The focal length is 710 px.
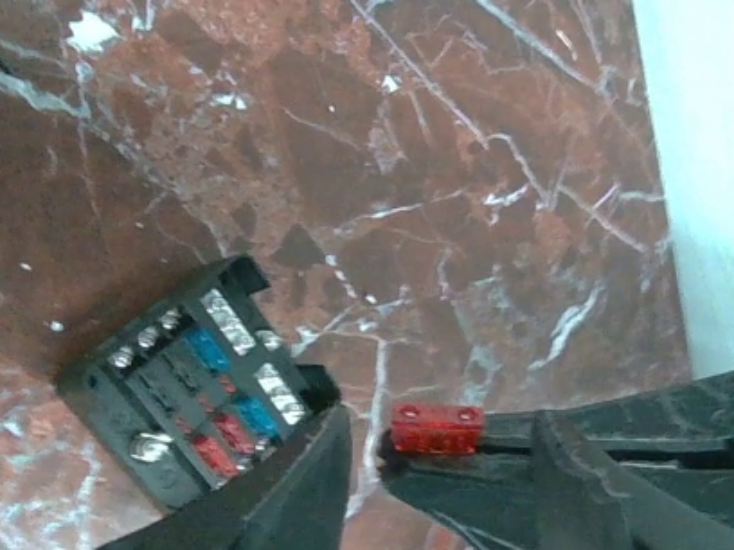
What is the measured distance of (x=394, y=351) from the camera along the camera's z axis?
0.398 m

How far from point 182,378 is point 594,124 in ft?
1.407

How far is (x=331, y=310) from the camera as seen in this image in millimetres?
373

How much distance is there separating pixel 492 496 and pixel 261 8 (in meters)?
0.300

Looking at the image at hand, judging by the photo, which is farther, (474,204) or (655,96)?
(655,96)

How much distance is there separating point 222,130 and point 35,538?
0.629 ft

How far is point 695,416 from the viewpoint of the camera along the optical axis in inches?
5.88

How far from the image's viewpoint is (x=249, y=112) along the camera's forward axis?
0.358 meters

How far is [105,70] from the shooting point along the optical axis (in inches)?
12.34

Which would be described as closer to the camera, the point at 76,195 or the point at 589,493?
the point at 589,493

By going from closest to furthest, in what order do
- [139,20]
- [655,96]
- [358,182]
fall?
[139,20]
[358,182]
[655,96]

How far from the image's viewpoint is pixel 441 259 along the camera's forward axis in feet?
1.427

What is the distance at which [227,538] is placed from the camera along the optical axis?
78 mm

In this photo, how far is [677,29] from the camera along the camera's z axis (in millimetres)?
653

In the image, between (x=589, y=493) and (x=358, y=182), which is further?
(x=358, y=182)

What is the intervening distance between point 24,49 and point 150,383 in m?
0.138

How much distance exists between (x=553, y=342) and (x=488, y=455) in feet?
1.217

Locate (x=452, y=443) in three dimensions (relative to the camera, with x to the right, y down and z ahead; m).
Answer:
(0.018, 0.036, 0.147)

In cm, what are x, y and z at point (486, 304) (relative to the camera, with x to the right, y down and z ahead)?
(7.9, 2.0, 45.7)

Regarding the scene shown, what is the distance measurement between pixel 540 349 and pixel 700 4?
384mm

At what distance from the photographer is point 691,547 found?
68 mm

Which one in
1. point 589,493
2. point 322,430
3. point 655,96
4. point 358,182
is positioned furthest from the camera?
point 655,96

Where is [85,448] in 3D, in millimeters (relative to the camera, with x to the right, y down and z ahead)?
(-110, 68, 283)
